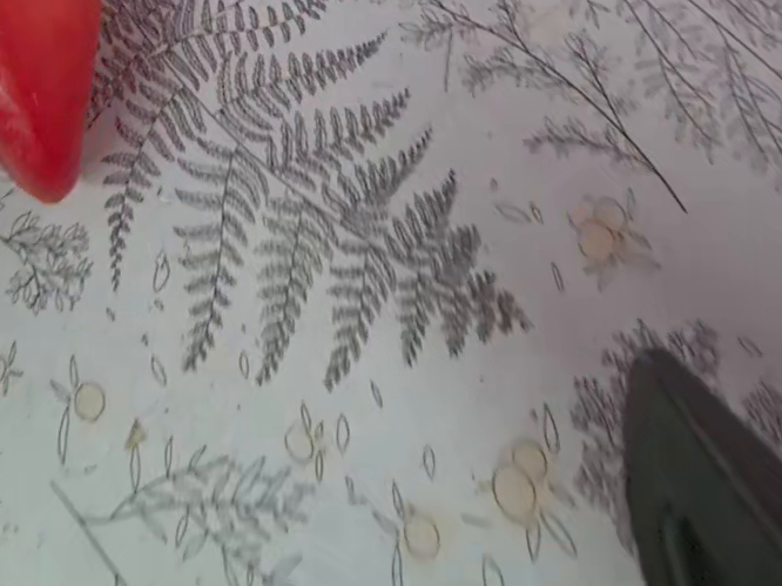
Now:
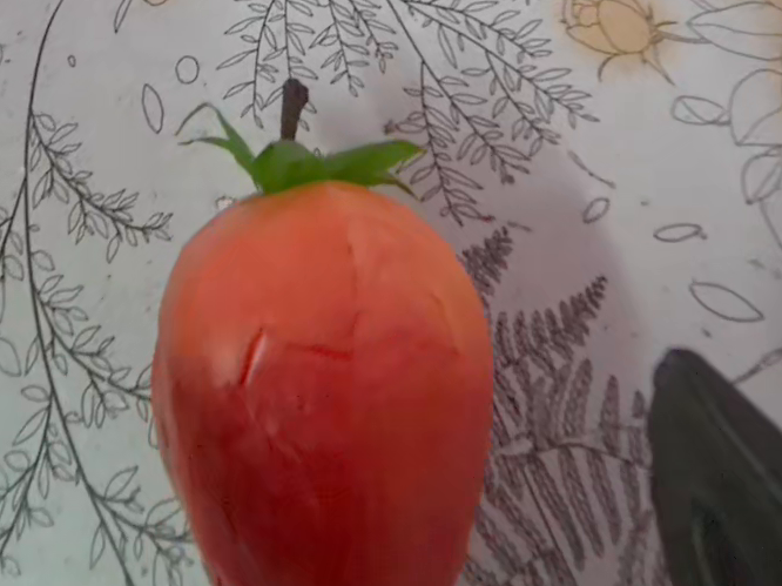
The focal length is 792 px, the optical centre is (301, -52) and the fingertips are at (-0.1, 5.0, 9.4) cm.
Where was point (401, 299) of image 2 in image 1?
out of view
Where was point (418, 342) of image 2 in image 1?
out of view
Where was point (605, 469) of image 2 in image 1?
[206, 41]
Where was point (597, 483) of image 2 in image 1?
[202, 49]
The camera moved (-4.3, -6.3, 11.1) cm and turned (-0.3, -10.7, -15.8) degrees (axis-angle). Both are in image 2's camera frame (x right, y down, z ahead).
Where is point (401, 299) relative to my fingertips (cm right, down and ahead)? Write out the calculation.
Match in image 1: out of view, so can't triangulate
Estimated depth ≈ 10.7 cm
Right of the camera ≈ 1.4 cm
Down from the camera ≈ 4.4 cm
Offset = (right, down, depth) - fingertips = (1.4, 4.4, 10.7) - (-0.1, 5.0, 9.4) = (1.5, -0.6, 1.3) cm
Between the fingers? maybe
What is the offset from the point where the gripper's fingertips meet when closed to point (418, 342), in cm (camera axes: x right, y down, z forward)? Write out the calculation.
Match in image 1: out of view, so can't triangulate
Estimated depth ≈ 10.5 cm
Right of the camera ≈ 1.6 cm
Down from the camera ≈ 4.9 cm
Offset = (right, down, depth) - fingertips = (1.6, 4.9, 10.5) - (-0.1, 5.0, 9.4) = (1.7, -0.1, 1.1) cm
Between the fingers? maybe
